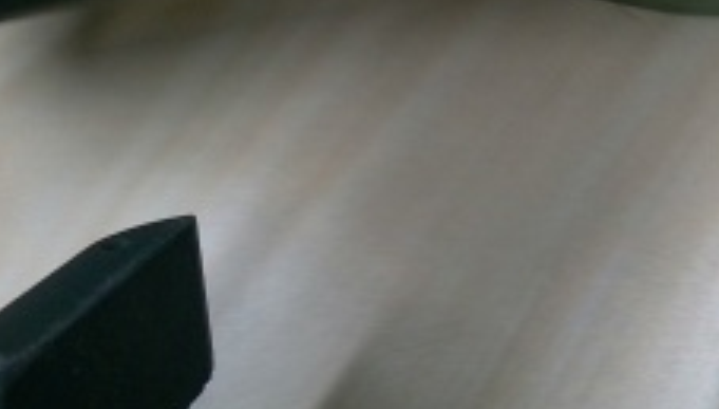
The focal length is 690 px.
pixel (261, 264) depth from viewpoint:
132 mm
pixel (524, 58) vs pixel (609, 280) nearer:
pixel (609, 280)
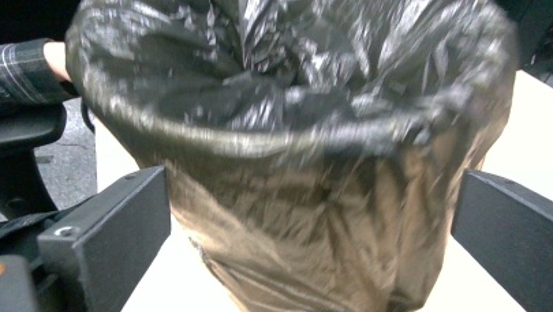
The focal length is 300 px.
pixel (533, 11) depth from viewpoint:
1230 mm
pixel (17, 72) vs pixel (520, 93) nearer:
pixel (17, 72)
